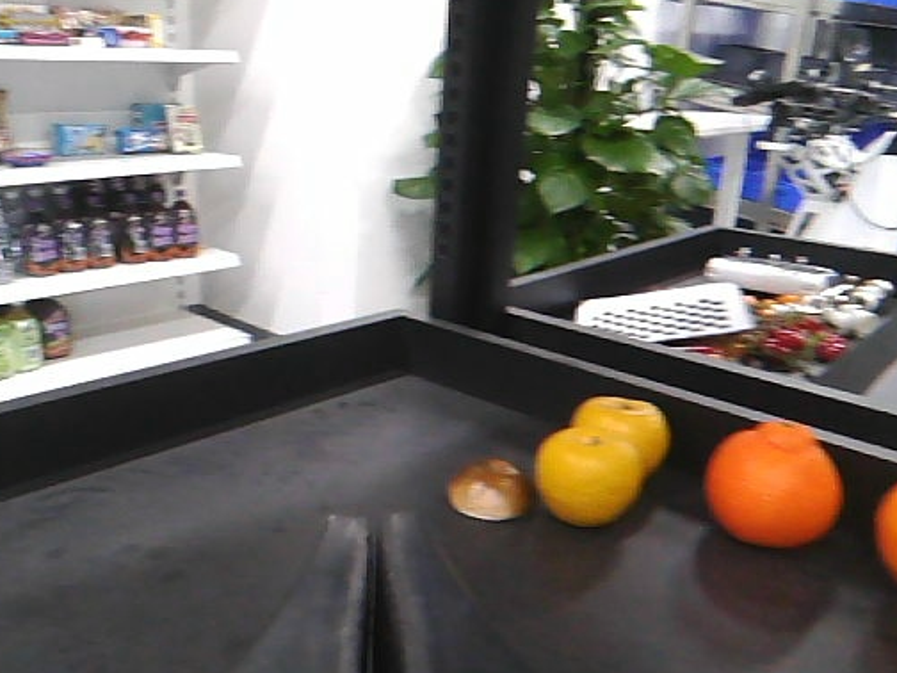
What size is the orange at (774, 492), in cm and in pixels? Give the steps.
Actual span ≈ 9.3 cm
Edges: (752, 428), (794, 546)
Span in the image = √((794 - 752)² + (546 - 428)²) = 125 px
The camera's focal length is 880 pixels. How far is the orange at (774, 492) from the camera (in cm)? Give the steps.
Depth = focal length × actual span / span in the image = 880 × 9.3 / 125 = 65.5 cm
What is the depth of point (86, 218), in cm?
255.3
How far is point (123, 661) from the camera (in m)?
0.547
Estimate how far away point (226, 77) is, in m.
2.936
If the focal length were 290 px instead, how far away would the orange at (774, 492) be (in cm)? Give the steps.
Depth = focal length × actual span / span in the image = 290 × 9.3 / 125 = 21.6 cm
